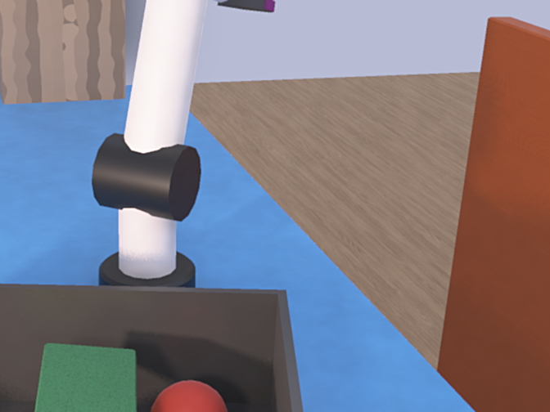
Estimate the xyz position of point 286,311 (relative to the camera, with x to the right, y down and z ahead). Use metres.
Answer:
(0.010, 0.091, 0.780)

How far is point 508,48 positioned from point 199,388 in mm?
1309

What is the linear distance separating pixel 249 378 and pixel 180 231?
404 mm

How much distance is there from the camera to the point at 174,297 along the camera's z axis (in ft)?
2.64

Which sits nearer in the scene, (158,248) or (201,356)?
(201,356)

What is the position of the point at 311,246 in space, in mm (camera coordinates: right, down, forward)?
(48, 53, 1192)

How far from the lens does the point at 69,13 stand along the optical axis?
66.18 inches

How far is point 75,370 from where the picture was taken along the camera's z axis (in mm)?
713

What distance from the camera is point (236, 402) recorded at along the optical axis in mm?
851

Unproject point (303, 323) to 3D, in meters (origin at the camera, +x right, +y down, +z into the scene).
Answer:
(0.031, 0.130, 1.003)

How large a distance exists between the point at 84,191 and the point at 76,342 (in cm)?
53.7

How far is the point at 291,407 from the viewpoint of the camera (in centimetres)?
65.0

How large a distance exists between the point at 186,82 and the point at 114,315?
286 millimetres

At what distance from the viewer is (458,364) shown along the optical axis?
2141 mm

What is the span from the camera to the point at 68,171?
1397 mm

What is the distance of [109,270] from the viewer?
101.8 cm

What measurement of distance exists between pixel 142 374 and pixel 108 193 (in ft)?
0.74

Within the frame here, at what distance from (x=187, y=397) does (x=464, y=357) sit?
1.48m

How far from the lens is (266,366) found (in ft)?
2.75
